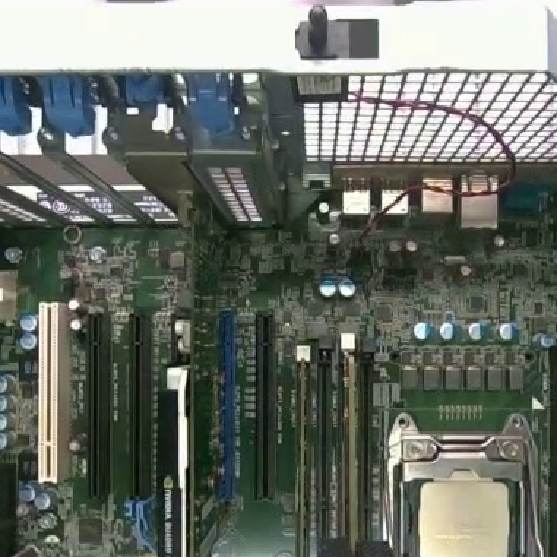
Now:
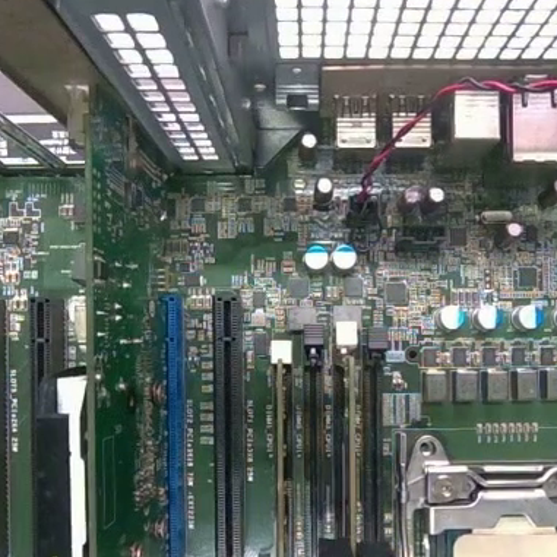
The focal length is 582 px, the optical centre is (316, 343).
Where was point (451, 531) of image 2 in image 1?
[418, 479]
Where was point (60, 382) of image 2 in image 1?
[169, 370]
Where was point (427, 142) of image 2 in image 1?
[405, 210]
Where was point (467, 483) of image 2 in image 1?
[430, 446]
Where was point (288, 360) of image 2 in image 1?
[308, 359]
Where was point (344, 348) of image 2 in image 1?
[346, 351]
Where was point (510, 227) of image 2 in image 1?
[463, 269]
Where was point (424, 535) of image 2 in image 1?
[400, 483]
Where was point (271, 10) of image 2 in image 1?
[302, 142]
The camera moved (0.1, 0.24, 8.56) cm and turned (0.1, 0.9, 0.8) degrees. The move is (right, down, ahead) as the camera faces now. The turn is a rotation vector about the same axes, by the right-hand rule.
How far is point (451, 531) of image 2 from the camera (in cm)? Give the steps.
Same point in image 1: (418, 479)
Lens distortion: small
Corrected for the turn = (418, 479) rotated by (-0.1, -0.9, -0.8) degrees = (411, 478)
Disparity in y = 478 - 531 = -53 px
Pixels from centre = 478 - 343 = 135 px
Depth = (focal length * move down - pixels from centre * move ahead) / disparity = (582 * 0.24 - 135 * 8.56) / (-53) = (139.68 - 1155.6) / (-53) = -1015.92 / (-53) = 19.2 cm
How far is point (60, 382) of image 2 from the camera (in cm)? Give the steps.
Same point in image 1: (169, 370)
Lens distortion: small
Corrected for the turn = (169, 370) rotated by (-0.1, -0.9, -0.8) degrees = (160, 373)
Disparity in x = 160 - 60 = 100 px
Pixels from centre = 160 - 316 = -156 px
Depth = (focal length * move right - pixels from centre * move ahead) / disparity = (582 * 0.1 - (-156) * 8.56) / 100 = (58.2 - (-1335.36)) / 100 = 1393.56 / 100 = 13.9 cm
